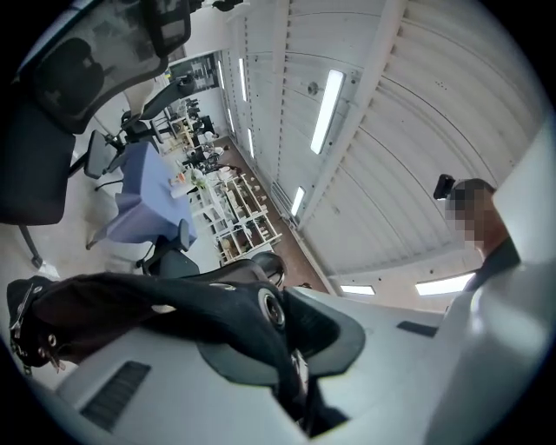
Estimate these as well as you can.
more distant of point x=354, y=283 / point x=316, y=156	point x=354, y=283
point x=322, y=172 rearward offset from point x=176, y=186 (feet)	5.0
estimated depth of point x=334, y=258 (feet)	12.6
